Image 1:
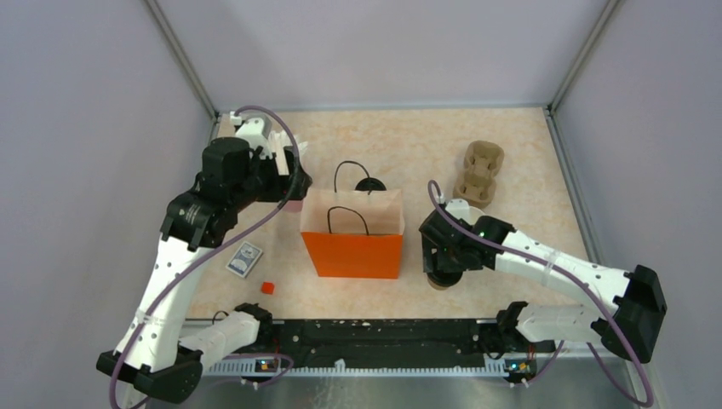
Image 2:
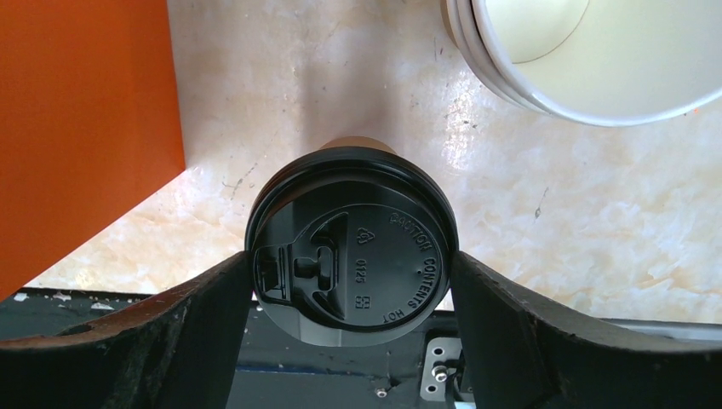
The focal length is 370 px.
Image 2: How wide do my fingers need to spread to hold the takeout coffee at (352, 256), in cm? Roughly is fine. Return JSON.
{"estimate_cm": 8}
